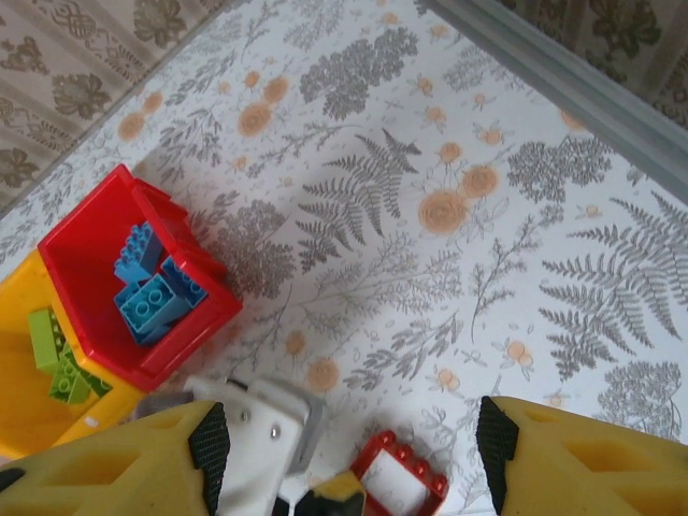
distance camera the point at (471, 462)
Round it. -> 31 cm
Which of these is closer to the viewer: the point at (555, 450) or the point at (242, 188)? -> the point at (555, 450)
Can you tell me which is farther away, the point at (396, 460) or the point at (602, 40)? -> the point at (602, 40)
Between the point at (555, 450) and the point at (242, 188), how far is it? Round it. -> 42 cm
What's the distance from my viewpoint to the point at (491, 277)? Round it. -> 34 cm
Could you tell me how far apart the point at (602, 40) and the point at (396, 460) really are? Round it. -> 39 cm
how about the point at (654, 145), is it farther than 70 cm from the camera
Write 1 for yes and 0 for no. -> 0
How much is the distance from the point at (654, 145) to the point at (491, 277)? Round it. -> 16 cm
